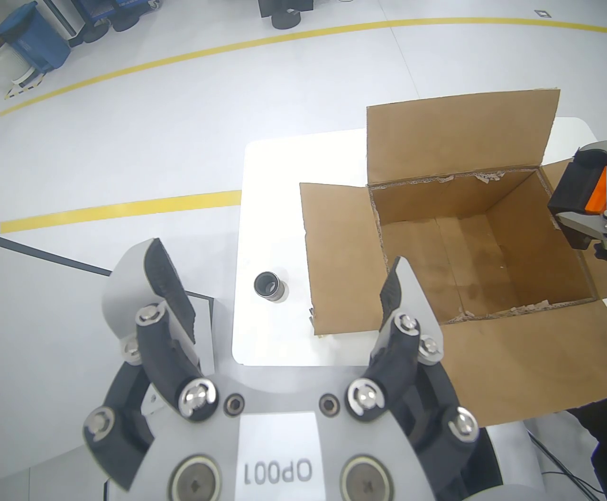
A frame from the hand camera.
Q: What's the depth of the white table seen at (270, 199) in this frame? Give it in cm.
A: 58.8cm
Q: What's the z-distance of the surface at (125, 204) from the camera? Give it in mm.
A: 1388mm
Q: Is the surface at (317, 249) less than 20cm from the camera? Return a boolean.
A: false
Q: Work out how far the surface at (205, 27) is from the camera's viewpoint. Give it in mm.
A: 1998mm
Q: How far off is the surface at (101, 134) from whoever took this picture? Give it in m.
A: 1.645m
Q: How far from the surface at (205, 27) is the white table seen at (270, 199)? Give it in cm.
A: 250.7cm
